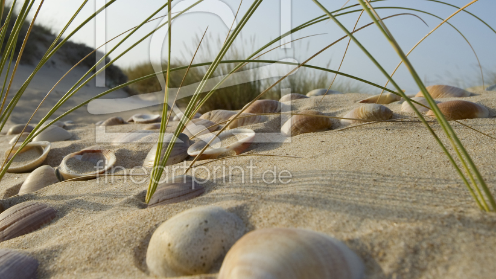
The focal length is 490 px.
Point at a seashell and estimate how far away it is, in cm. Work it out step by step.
Position in the image: (192, 241)
Edges: (146, 264), (239, 218)
Apparent size = sqrt((239 - 146)**2 + (264 - 218)**2) = 104 px
Actual size ~ 4.1 cm
Distance = focal length * actual size / apparent size = 490 * 4.1 / 104 = 19.3 cm
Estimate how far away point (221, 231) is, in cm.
19.3
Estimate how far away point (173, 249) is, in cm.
18.9
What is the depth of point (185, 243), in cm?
18.8
